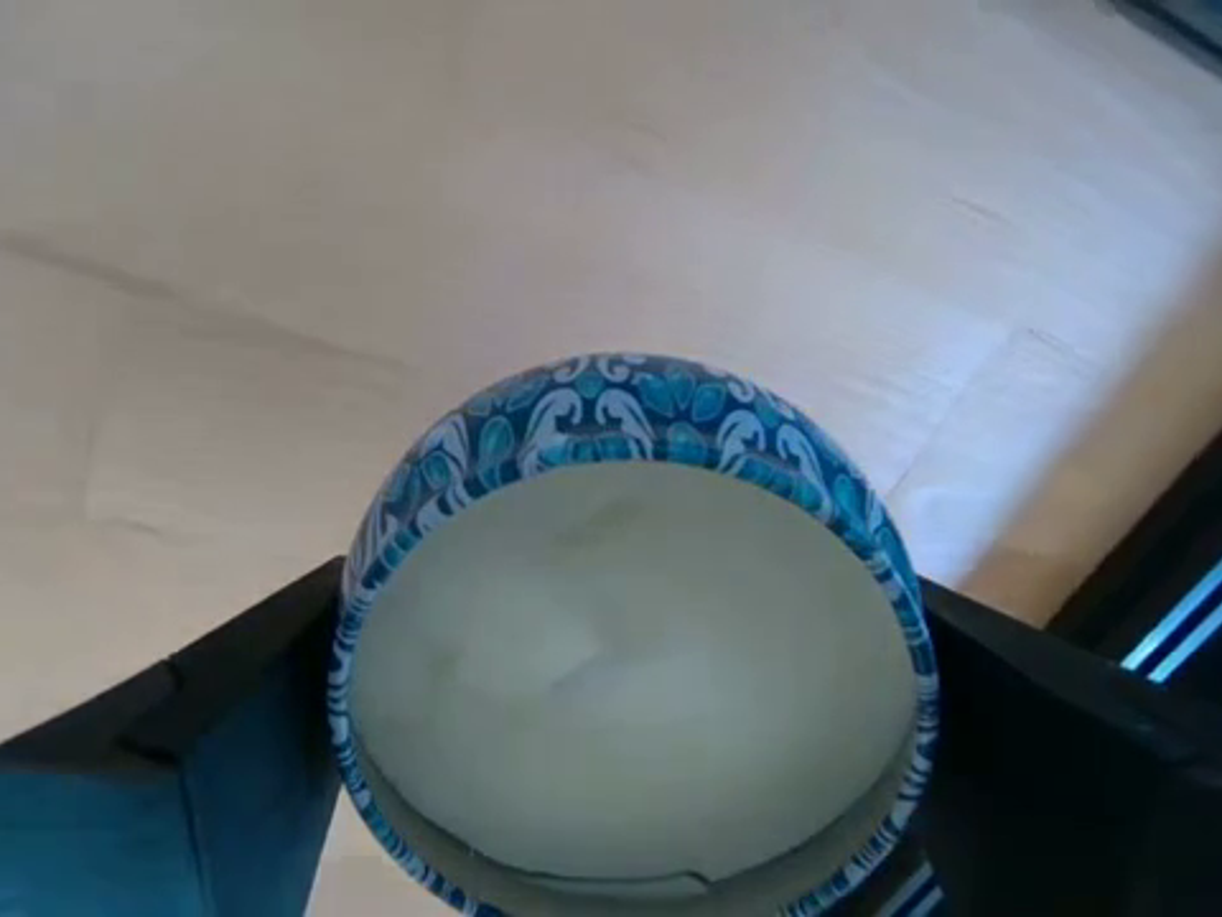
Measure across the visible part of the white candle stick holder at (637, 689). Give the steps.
Real size ≈ 5.6 cm
Edges: (337, 635), (927, 635)
Size in pixels = 927 − 337 = 590 px
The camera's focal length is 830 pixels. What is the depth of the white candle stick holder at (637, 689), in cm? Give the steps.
Depth = focal length × real size ÷ size in pixels = 830 × 5.6 ÷ 590 = 7.9 cm
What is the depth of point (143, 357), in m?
0.14
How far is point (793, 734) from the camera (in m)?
0.08
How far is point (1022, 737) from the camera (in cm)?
7.3
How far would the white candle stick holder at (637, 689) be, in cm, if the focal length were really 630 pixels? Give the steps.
Depth = focal length × real size ÷ size in pixels = 630 × 5.6 ÷ 590 = 6.0 cm
